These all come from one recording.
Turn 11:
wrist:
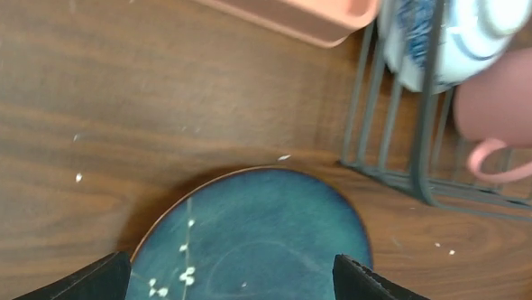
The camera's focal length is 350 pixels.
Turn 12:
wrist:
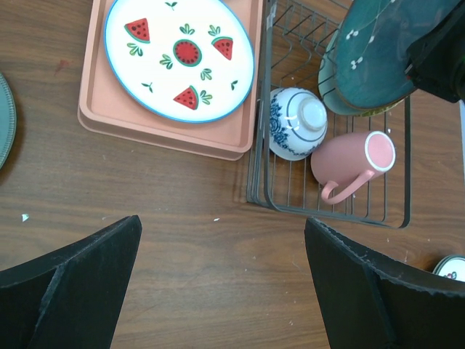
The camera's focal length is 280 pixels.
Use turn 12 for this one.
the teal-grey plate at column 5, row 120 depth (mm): 308
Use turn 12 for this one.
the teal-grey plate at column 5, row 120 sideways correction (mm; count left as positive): 246
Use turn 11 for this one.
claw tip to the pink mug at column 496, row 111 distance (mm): 269
